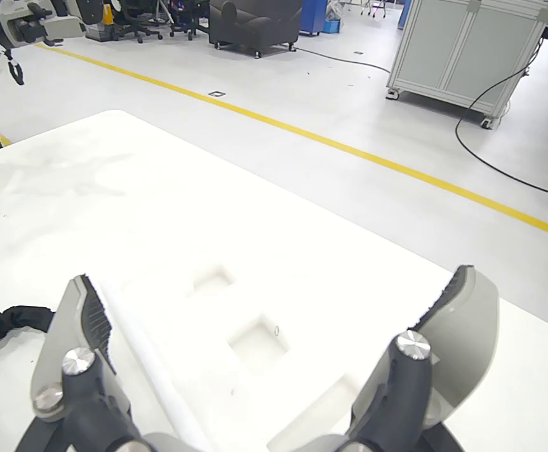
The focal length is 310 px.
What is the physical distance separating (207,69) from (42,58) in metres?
2.004

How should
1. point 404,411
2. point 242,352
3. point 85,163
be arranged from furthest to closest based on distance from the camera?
point 85,163 → point 242,352 → point 404,411

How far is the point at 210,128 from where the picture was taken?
2201 mm

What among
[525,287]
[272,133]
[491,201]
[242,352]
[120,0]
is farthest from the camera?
[120,0]

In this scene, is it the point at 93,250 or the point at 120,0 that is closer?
the point at 93,250

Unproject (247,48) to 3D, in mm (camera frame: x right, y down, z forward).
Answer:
(-361, -2259, 4043)

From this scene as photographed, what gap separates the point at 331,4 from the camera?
4945mm

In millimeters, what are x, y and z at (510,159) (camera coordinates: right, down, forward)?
(1705, -485, 2246)

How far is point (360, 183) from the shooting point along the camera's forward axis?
1783 mm

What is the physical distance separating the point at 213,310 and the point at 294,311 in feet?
0.278

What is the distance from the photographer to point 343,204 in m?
1.617

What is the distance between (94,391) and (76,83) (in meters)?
3.566

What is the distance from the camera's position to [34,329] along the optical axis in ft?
0.988

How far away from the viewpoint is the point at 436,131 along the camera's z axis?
2.487 meters

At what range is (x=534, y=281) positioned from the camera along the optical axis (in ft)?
4.274

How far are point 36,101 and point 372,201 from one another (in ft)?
9.084

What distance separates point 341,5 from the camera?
17.281 feet

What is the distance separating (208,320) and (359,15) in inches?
286.30

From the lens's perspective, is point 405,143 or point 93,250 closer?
point 93,250

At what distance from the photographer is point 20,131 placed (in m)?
2.027

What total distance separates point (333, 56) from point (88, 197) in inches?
166.52

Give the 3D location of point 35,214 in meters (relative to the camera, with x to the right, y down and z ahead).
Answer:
(-0.364, -0.019, 0.436)

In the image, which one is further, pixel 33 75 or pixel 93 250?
pixel 33 75
